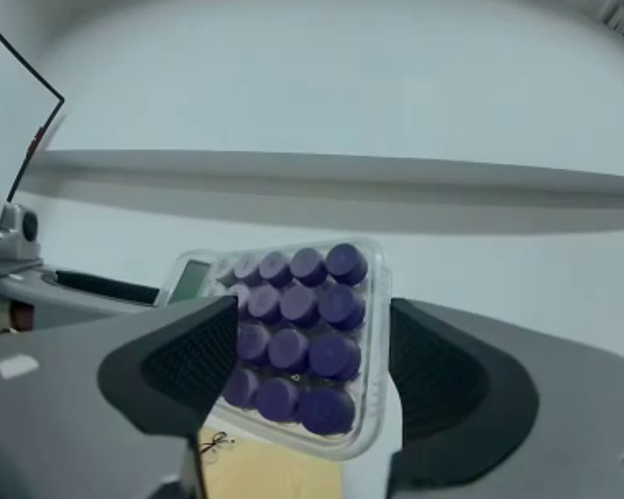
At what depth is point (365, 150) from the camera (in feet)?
1.876

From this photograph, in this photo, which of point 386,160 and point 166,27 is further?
point 166,27

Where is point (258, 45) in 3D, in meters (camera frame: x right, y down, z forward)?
(-0.205, -0.743, 0.700)

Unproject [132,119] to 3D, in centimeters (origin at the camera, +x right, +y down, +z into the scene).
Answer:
(-62.5, -40.6, 65.2)

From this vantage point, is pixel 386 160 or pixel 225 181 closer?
pixel 386 160

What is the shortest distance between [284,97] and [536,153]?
0.773 m

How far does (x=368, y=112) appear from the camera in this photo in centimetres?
59.8

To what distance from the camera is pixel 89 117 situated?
26.69 inches

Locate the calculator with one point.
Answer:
[299,338]

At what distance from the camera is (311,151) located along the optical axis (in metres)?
0.578

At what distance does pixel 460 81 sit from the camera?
24.00 inches

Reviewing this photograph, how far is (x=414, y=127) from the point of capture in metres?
0.580

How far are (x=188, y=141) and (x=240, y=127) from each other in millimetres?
161

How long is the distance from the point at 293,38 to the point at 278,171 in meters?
0.552

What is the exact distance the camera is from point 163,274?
27.44 inches

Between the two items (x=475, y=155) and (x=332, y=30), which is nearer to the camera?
(x=475, y=155)

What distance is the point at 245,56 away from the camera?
2.259ft

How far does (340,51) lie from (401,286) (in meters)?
0.783
